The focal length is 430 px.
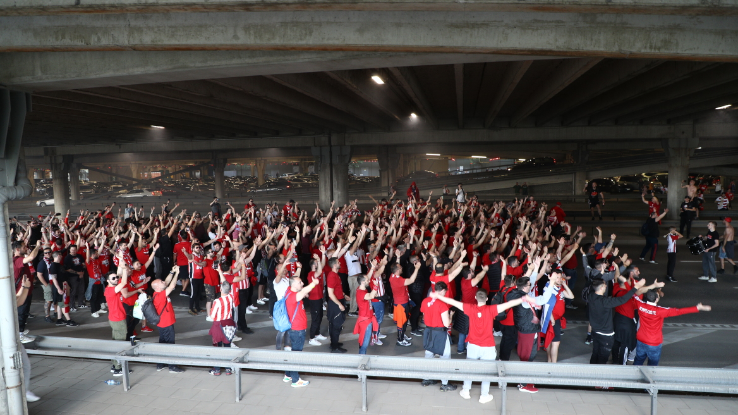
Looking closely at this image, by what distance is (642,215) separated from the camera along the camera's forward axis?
2158 centimetres

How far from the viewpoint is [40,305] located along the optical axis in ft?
34.7

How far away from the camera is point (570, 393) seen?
5.62 m

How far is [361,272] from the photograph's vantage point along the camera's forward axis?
9.70 metres

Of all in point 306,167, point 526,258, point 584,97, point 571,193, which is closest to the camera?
point 526,258

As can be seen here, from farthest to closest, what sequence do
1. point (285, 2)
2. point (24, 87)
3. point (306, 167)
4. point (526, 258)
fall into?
point (306, 167), point (526, 258), point (24, 87), point (285, 2)

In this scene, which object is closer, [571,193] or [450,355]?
[450,355]

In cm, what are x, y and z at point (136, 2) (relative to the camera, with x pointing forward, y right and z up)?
(447, -241, 213)

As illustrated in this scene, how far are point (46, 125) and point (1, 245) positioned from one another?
55.7ft

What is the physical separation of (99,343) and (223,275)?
1.89 m

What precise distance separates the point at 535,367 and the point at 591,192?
19129mm

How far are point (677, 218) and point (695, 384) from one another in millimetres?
20135

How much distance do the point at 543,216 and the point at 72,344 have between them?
11.9m

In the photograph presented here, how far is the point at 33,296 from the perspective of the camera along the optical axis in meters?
11.6

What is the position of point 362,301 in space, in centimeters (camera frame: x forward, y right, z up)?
(641, -10, -140)

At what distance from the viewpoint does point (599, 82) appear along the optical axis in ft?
40.4

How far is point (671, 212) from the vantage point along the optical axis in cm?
2148

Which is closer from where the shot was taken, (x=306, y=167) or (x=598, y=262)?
(x=598, y=262)

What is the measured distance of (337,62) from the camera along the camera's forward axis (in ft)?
20.1

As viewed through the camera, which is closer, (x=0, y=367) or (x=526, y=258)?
(x=0, y=367)

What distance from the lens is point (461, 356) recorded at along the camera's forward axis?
726 centimetres

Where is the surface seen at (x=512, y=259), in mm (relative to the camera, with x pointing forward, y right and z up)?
(7254, 2407, -877)

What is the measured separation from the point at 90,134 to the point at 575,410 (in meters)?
26.2
